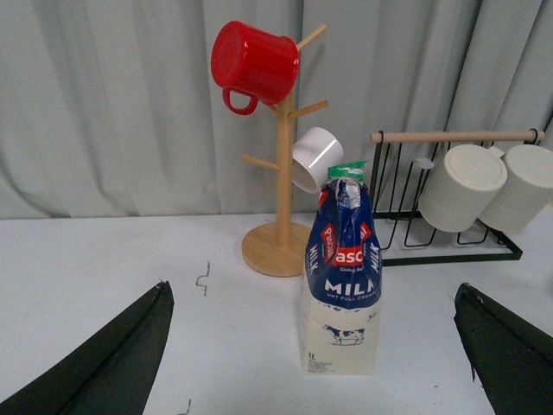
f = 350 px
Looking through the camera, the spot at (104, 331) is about 7.7 centimeters away.
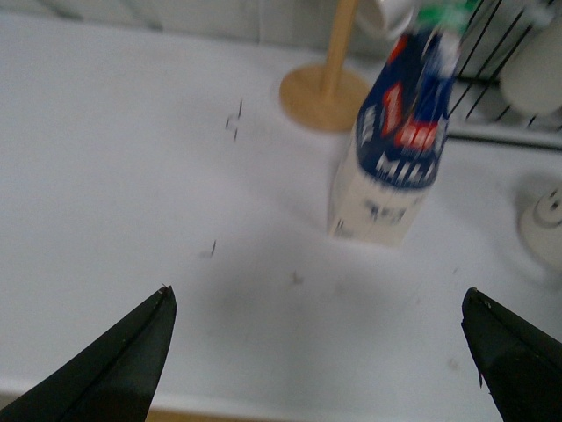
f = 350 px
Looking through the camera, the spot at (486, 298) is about 9.2 centimeters away.
